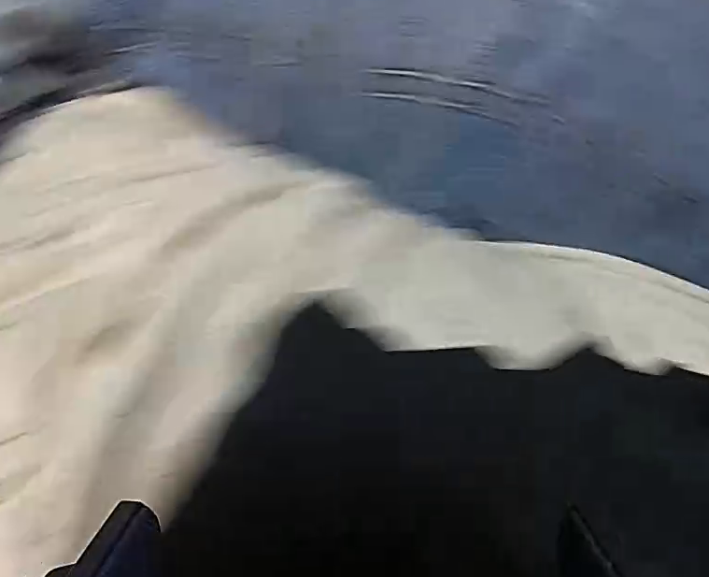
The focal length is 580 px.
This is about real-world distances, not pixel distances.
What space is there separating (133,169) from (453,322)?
195mm

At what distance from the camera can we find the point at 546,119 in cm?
32.1

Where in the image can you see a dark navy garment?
(464, 473)

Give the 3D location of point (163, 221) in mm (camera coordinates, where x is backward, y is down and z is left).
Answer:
(-280, -35, 96)

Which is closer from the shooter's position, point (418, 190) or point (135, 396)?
point (135, 396)

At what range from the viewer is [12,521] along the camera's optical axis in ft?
0.497

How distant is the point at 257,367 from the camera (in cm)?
23.4

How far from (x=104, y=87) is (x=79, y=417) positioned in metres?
0.228

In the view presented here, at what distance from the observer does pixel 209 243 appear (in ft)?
0.903

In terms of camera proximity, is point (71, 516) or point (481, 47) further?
point (481, 47)

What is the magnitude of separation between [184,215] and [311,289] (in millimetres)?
78

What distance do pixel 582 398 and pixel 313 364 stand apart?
0.129 m

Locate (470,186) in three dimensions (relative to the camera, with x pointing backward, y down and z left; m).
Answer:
(-0.349, -0.064, -0.071)

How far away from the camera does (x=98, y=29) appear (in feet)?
0.988

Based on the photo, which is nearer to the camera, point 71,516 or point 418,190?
point 71,516

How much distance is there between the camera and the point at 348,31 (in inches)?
12.11

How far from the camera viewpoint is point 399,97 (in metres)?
0.325

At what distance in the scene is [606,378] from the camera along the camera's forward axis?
27.4 centimetres
